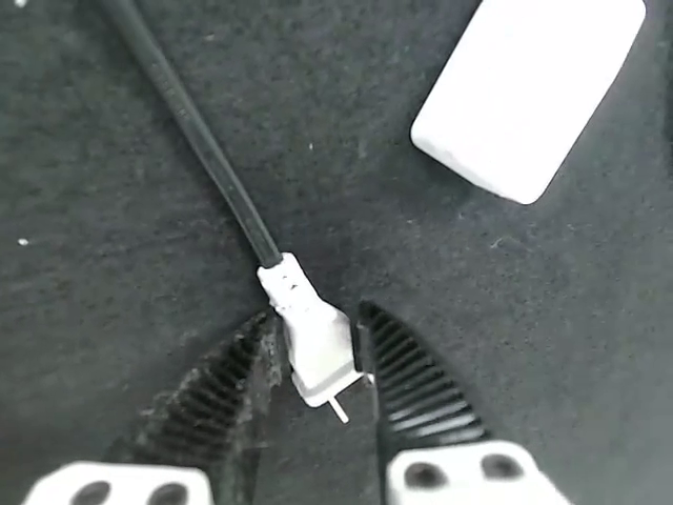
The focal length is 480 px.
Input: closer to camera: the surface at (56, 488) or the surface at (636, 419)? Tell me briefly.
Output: The surface at (56, 488).
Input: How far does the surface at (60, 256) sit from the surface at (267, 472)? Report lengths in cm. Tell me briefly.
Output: Somewhere around 9.0 cm.
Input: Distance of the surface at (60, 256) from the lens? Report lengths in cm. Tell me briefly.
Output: 9.2 cm from the camera.
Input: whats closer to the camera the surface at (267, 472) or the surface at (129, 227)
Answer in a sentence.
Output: The nearer one is the surface at (129, 227).
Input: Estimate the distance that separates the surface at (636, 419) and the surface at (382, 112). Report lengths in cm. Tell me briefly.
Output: Looks like 22.0 cm.
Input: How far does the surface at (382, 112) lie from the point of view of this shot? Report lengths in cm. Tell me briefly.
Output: Around 10.6 cm.
